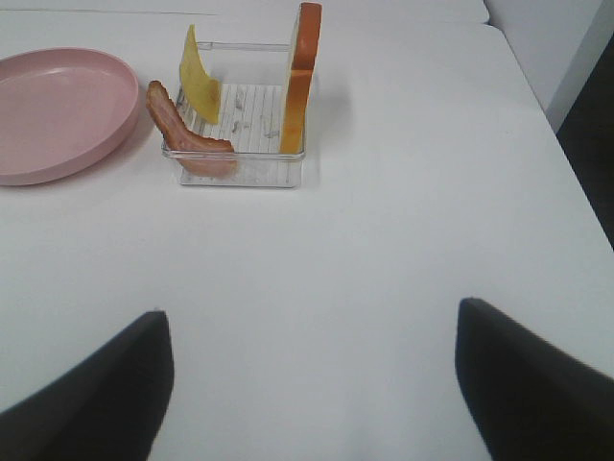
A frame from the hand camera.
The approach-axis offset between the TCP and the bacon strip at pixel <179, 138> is 34.7 centimeters.
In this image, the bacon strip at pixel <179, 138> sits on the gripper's left.
